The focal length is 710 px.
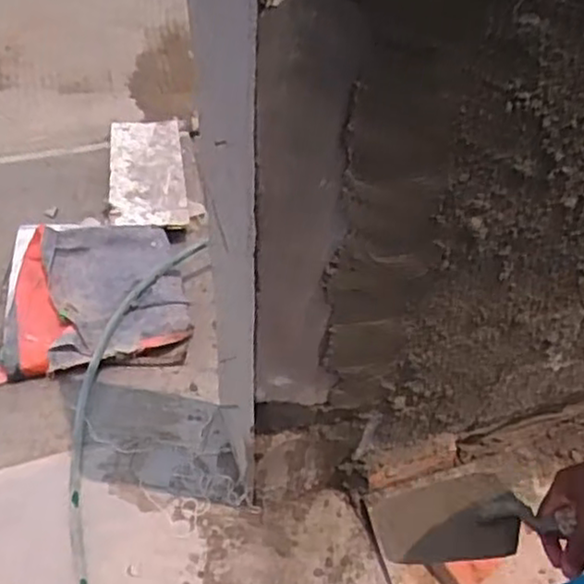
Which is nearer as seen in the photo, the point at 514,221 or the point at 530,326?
the point at 514,221

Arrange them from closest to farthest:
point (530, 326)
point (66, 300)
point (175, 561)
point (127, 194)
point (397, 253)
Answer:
1. point (397, 253)
2. point (530, 326)
3. point (175, 561)
4. point (66, 300)
5. point (127, 194)

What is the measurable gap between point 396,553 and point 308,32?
0.490m

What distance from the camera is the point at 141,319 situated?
153.1 cm

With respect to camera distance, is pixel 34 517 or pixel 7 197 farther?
pixel 7 197

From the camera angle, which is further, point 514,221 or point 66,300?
point 66,300

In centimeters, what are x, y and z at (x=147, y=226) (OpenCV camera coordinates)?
(-34.7, -15.7, 170.8)

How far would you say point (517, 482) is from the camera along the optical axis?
1380mm

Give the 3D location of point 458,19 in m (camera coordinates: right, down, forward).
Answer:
(0.139, -0.226, 0.576)

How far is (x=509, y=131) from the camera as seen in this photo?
699 mm

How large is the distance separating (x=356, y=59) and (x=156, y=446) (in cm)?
104.4

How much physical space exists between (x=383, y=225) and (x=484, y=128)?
0.150 meters

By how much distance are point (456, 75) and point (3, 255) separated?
145.4 cm

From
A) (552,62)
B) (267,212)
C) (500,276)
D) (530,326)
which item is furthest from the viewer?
(530,326)

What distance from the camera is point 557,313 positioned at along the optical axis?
105.9cm

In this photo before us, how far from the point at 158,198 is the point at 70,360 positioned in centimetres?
50.4

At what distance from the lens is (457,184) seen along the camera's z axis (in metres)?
0.740

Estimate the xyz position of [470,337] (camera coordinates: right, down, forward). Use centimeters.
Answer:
(26.3, 6.7, 103.3)

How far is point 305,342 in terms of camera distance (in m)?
0.951

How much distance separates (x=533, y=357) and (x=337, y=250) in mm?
513

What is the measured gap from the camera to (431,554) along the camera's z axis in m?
0.690

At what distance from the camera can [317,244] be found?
787mm

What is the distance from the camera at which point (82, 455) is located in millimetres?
1406
